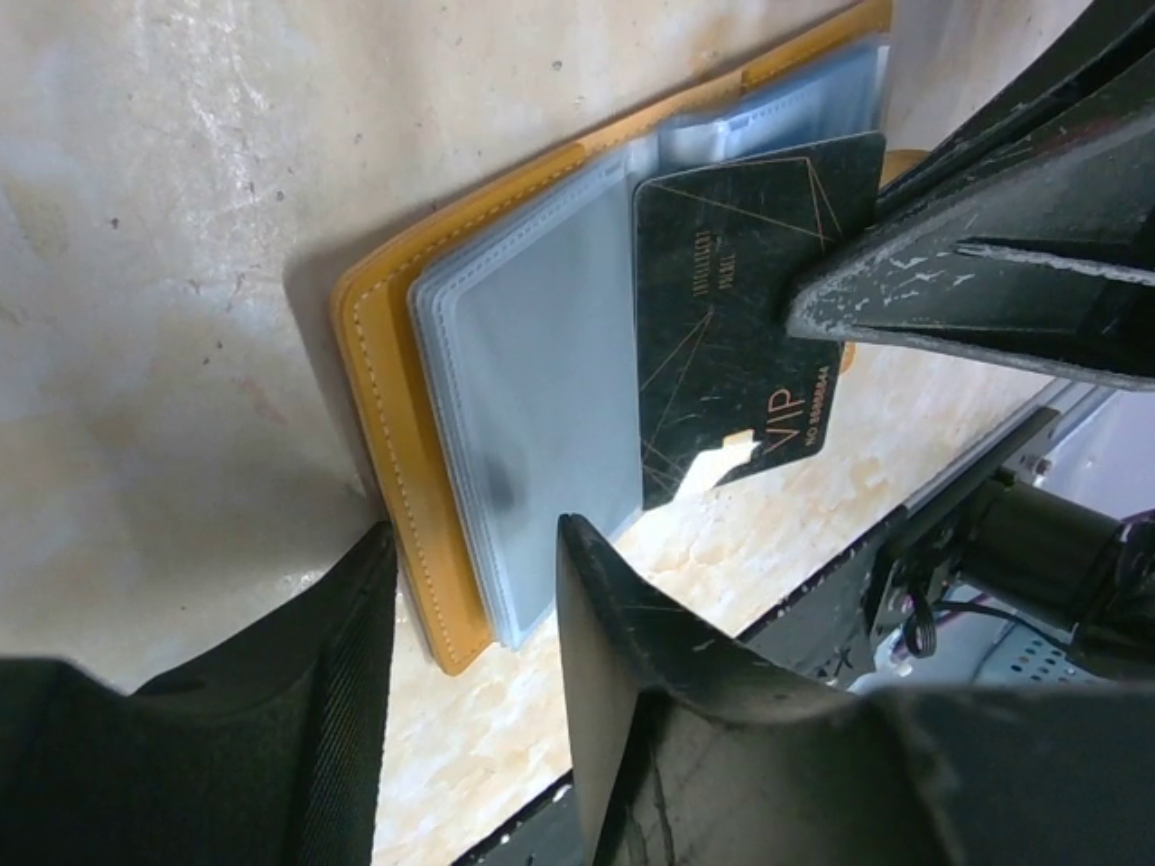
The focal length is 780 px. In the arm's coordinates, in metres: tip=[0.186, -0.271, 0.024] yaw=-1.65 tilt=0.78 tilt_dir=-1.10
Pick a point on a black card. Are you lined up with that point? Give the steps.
Black card: at (731, 345)
Where the gripper would land if it went straight down: (461, 521)
Error right in the picture ≈ 0.069 m
Error up in the picture ≈ 0.023 m
Picture right, in the arm's axes = (cos(yaw), sin(yaw)) = (cos(-1.65), sin(-1.65)) = (-0.079, -0.997)
Picture up, in the arm's axes = (-sin(yaw), cos(yaw)) = (0.997, -0.079)
Move = error right × picture right + error up × picture up = 0.069 × (-0.079, -0.997) + 0.023 × (0.997, -0.079) = (0.017, -0.071) m
Target = tip + move = (0.186, -0.271) + (0.017, -0.071) = (0.203, -0.342) m
Length of the move = √(0.017² + (-0.071)²) = 0.073 m
Lined up (within 0.02 m)? 0.073 ≥ 0.02, so no
